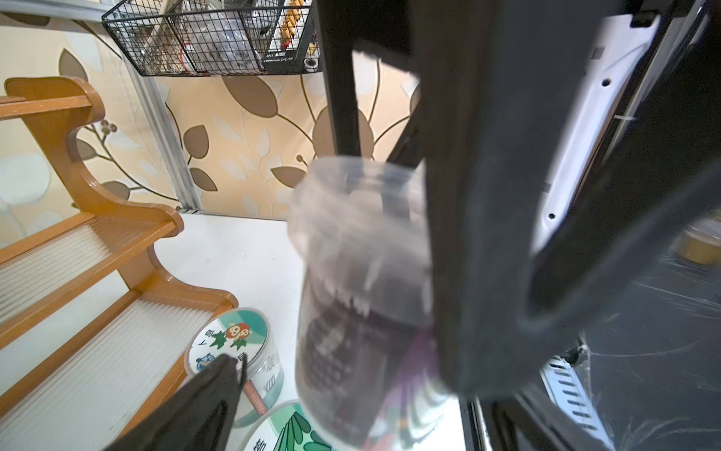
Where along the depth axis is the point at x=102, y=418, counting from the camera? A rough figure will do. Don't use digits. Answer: Eleven inches
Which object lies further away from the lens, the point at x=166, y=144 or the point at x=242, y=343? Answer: The point at x=166, y=144
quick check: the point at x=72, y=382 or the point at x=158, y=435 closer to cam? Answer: The point at x=158, y=435
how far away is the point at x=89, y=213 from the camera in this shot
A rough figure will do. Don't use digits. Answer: Thirteen inches
